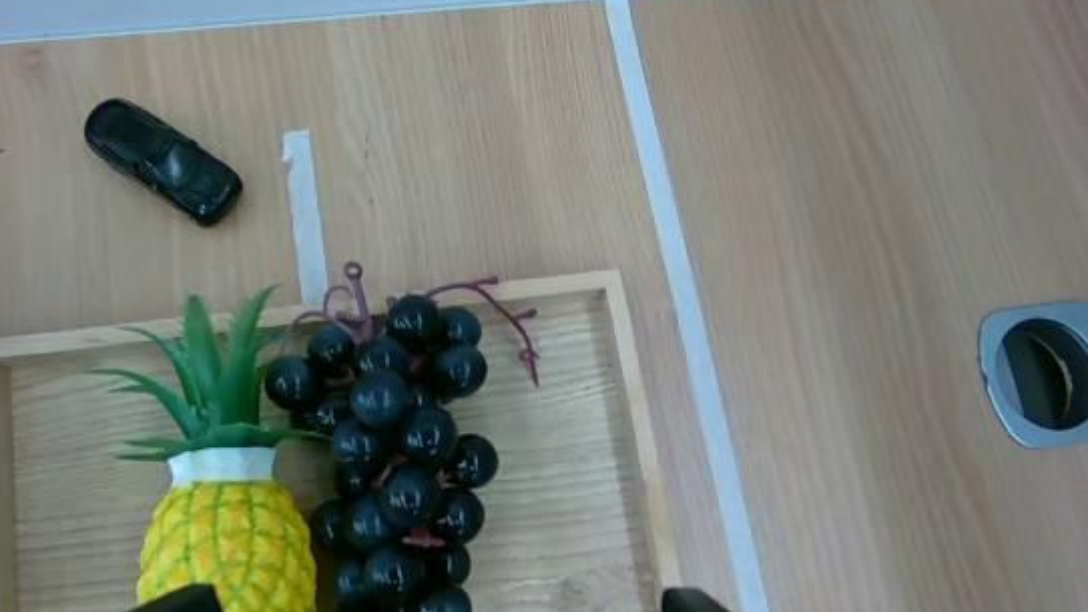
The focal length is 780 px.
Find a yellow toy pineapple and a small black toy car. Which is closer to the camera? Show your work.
Yellow toy pineapple: at (227, 528), depth ≈ 25.7 cm
Small black toy car: at (165, 163), depth ≈ 32.7 cm
Compare the depths: 25.7 < 32.7
Closer: yellow toy pineapple
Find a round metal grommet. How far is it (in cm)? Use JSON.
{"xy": [1062, 372], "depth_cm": 37.4}
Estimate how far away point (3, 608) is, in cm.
28.6
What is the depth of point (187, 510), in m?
0.258
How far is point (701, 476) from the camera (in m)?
0.345
